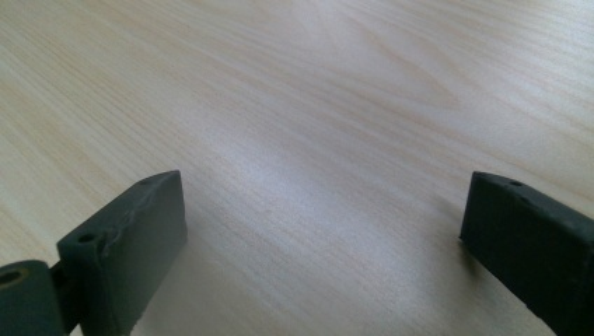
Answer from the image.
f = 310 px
- nearer item, the surface at 116,175 vs the surface at 423,30: The surface at 116,175
- viewer distance to the surface at 122,74: 135 millimetres
- range to the surface at 467,182: 116 millimetres
- the surface at 170,151 z-depth: 116 millimetres
- estimated depth of the surface at 364,196: 111 millimetres
- the surface at 580,196 z-depth: 115 millimetres
- estimated 3D distance, the surface at 364,196 to the surface at 122,74: 117 millimetres
